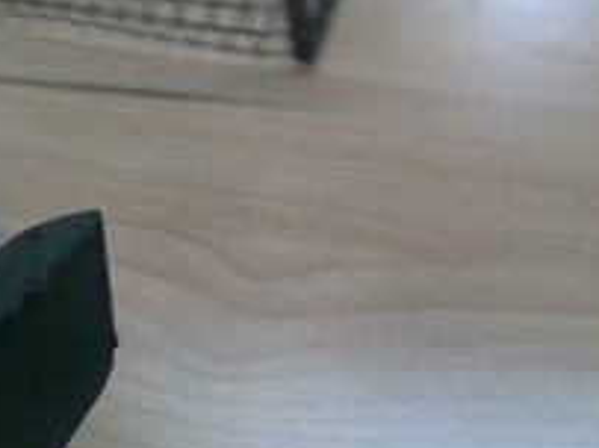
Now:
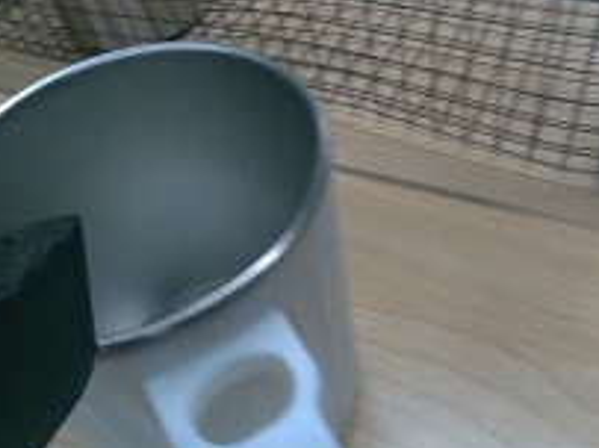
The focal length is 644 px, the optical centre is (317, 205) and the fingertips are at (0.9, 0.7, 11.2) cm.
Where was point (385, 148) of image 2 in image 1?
[82, 57]
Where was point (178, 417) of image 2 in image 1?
out of view
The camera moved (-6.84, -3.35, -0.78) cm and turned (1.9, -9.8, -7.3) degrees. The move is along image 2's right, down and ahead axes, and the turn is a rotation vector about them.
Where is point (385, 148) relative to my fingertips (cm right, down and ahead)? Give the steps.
In image 1: (82, 57)
Lens distortion: small
With the camera's turn undone = (82, 57) rotated by (-1.9, 9.8, 7.3) degrees = (220, 65)
Disparity in x = 220 - 385 = -165 px
Pixels from centre = 220 - 317 = -97 px
Depth = (focal length * move right - pixels from centre * move ahead) / disparity = (644 * (-6.84) - (-97) * (-0.78)) / (-165) = (-4404.96 - 75.66) / (-165) = -4480.62 / (-165) = 27.2 cm
Right of the camera = (x - centre x) * depth / focal length = (385 - 317) * 27.2 / 644 = 2.9 cm
Down from the camera = (y - centre y) * depth / focal length = (148 - 205) * 27.2 / 644 = -2.4 cm
Offset = (right, down, depth) - fingertips = (2.9, -2.4, 27.2) - (0.9, 0.7, 11.2) = (2.0, -3.1, 16.0) cm
Between the fingers? no
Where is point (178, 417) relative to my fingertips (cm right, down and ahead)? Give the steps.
In image 1: out of view, so can't triangulate
Estimated depth ≈ 11.0 cm
Right of the camera = (x - centre x) * depth / focal length = (178 - 317) * 11.0 / 644 = -2.4 cm
Down from the camera = (y - centre y) * depth / focal length = (417 - 205) * 11.0 / 644 = 3.6 cm
Offset = (right, down, depth) - fingertips = (-2.4, 3.6, 11.0) - (0.9, 0.7, 11.2) = (-3.3, 2.9, -0.2) cm
Between the fingers? no
